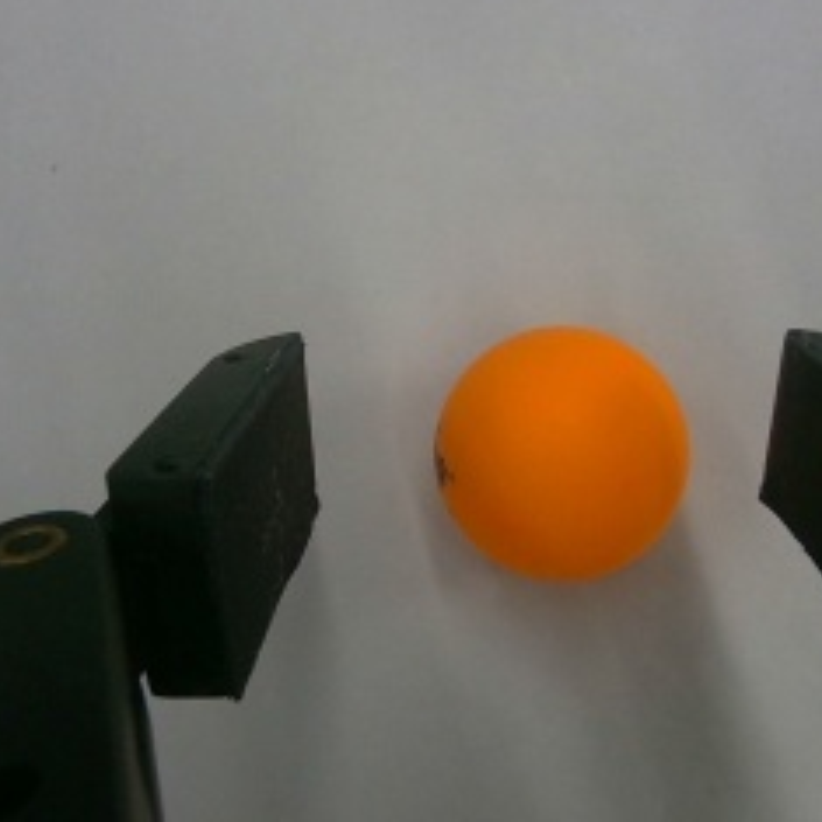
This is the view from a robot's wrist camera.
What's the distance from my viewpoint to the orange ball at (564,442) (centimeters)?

10.9 centimeters

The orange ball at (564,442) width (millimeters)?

38 millimeters

